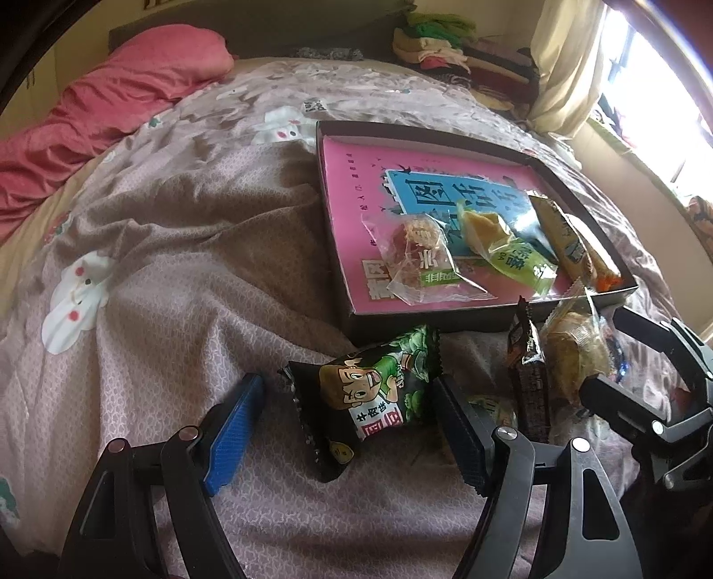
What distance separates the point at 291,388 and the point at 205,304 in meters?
0.064

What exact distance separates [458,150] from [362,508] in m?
0.347

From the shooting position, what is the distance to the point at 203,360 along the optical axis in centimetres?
10.5

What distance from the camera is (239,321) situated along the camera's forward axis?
0.361 ft

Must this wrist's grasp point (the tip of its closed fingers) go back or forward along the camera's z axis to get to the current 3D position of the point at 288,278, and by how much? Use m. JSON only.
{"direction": "forward", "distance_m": 0.023}

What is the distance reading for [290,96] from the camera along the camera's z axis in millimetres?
372

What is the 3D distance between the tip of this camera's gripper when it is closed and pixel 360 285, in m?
0.053

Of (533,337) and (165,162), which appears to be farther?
(165,162)

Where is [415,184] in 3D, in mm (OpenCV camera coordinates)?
(59, -110, 230)

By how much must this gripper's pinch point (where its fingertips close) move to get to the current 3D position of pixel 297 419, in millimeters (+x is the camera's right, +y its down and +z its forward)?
(-22, 12, -27)

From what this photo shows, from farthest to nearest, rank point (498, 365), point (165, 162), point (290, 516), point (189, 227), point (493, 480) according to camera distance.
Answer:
point (165, 162), point (189, 227), point (498, 365), point (290, 516), point (493, 480)

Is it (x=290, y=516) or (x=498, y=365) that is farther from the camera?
(x=498, y=365)

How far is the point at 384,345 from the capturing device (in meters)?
0.111

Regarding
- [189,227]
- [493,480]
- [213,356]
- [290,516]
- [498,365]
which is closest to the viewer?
[493,480]

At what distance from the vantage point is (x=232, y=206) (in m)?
0.171

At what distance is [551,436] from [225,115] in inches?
19.90

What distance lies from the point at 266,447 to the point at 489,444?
83 mm

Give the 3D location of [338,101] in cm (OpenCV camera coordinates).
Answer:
(-2.2, -35.5, 38.5)

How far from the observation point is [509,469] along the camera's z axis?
5.5 cm

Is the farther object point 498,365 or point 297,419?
point 498,365

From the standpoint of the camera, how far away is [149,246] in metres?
0.149

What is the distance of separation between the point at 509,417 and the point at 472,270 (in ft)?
0.344

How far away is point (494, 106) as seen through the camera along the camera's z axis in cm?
120.5

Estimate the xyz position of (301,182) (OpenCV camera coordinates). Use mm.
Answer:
(-38, -94, 194)

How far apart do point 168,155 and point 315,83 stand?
1.396ft

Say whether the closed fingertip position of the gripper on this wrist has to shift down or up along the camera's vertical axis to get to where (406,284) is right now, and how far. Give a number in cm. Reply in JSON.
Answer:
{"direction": "up", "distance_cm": 4.5}

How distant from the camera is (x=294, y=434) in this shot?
101mm
